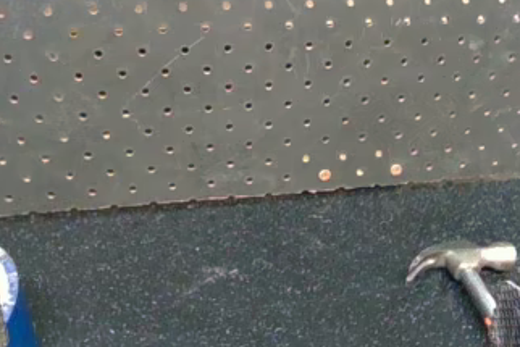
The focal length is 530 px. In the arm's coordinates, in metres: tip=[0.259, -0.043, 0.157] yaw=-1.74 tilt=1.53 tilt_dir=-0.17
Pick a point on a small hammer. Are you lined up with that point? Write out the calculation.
Small hammer: pixel (465, 268)
Spot straight below the gripper: below the picture
Error right in the picture ≈ 0.121 m
Error up in the picture ≈ 0.145 m
Picture right, in the arm's axes = (cos(yaw), sin(yaw)) = (cos(-1.74), sin(-1.74)) = (-0.168, -0.986)
Picture up, in the arm's axes = (-sin(yaw), cos(yaw)) = (0.986, -0.168)
Move = error right · picture right + error up · picture up = 0.121 · (-0.168, -0.986) + 0.145 · (0.986, -0.168) = (0.123, -0.144) m
Target = tip + move = (0.259, -0.043) + (0.123, -0.144) = (0.382, -0.187) m
Length of the move = √(0.123² + (-0.144)²) = 0.189 m
Lined up (within 0.02 m)? 0.189 ≥ 0.02, so no
